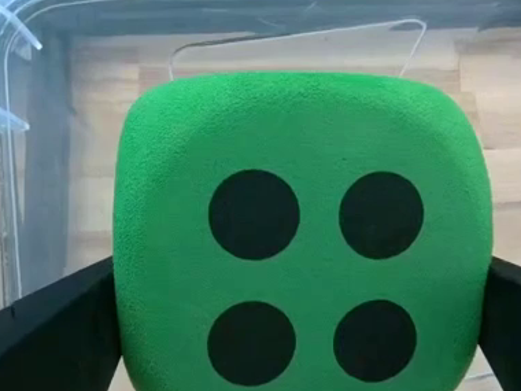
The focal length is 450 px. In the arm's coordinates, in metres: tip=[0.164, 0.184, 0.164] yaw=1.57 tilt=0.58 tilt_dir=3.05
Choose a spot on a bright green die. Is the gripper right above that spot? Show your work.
Bright green die: pixel (306, 253)
Going straight down, the gripper lands at: (301, 266)
Error right in the image ≈ -0.002 m
Error up in the image ≈ 0.001 m
Image right, in the arm's axes = (cos(yaw), sin(yaw)) = (cos(1.57), sin(1.57)) = (0.001, 1.000)
Image up, in the arm's axes = (-sin(yaw), cos(yaw)) = (-1.000, 0.001)
Move = error right × image right + error up × image up = -0.002 × (0.001, 1.000) + 0.001 × (-1.000, 0.001) = (-0.001, -0.002) m
Target = tip + move = (0.164, 0.184) + (-0.001, -0.002) = (0.163, 0.182) m
Length of the move = √((-0.001)² + (-0.002)²) = 0.002 m
Lined up (within 0.02 m)? 0.002 < 0.02, so yes
